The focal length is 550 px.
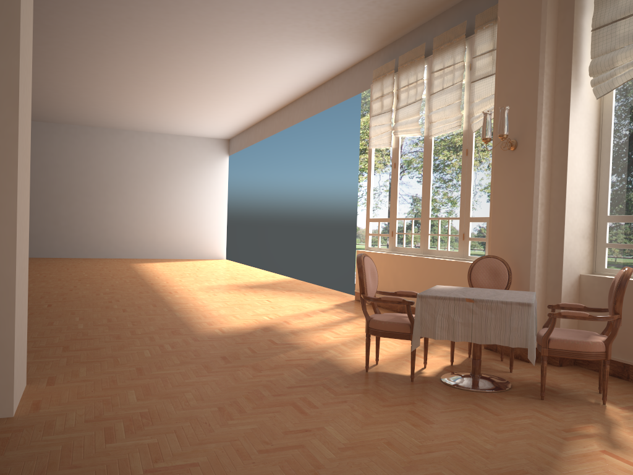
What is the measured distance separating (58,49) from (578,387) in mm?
9249

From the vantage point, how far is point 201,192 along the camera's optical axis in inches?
708

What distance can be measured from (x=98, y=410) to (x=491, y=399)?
2.53m

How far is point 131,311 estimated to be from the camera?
694cm

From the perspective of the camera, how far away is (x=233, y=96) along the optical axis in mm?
12213

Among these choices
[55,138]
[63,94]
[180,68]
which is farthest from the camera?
[55,138]

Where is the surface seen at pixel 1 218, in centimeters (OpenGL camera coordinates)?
(-175, 15, -304)

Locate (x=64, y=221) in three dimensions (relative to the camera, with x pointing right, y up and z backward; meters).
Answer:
(-7.57, 0.69, -16.47)

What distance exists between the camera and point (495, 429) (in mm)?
3151

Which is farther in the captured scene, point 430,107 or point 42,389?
point 430,107

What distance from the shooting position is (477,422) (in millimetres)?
3256

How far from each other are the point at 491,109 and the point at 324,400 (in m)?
3.95

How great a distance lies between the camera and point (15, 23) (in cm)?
303

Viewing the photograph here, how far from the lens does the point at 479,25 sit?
6.26 m

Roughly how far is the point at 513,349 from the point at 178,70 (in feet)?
27.2

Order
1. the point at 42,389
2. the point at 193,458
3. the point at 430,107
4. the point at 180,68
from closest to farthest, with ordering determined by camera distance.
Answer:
the point at 193,458 → the point at 42,389 → the point at 430,107 → the point at 180,68

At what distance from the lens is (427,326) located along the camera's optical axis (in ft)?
12.7

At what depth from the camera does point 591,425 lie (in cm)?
327

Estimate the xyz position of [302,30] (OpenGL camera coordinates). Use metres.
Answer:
(-0.20, 3.11, -7.99)

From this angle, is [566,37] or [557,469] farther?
[566,37]

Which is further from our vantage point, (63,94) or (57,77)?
(63,94)

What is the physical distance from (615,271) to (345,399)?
266 cm

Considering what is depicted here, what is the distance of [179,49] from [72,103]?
5.80 metres
